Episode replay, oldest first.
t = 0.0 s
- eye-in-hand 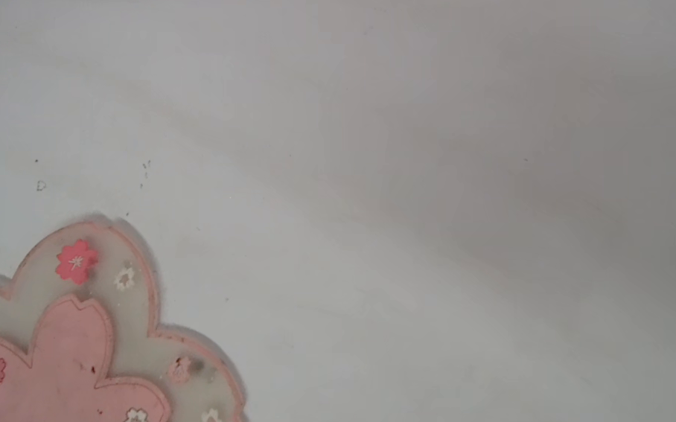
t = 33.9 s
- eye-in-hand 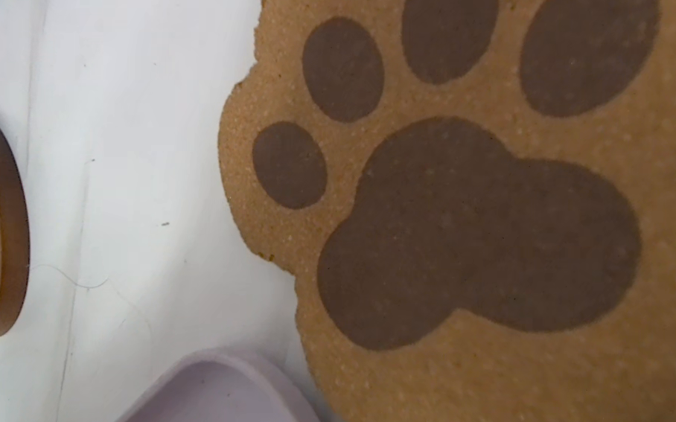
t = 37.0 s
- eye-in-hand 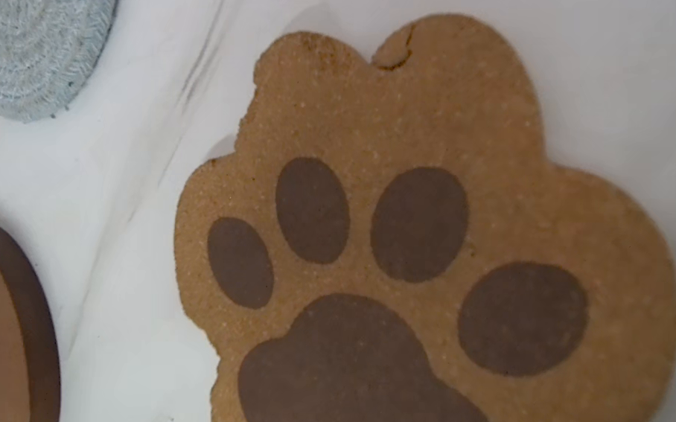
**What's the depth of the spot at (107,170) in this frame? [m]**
0.164 meters

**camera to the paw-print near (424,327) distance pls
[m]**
0.107 meters

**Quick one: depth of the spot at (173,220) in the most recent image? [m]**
0.150 meters

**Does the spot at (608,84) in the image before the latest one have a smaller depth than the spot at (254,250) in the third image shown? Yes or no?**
yes

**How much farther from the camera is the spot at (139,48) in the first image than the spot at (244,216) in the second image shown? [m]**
0.081 meters

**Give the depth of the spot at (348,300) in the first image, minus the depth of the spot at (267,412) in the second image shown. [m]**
0.062 meters

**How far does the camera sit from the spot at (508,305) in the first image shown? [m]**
0.193 meters

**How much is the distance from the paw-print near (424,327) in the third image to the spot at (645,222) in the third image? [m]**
0.045 meters

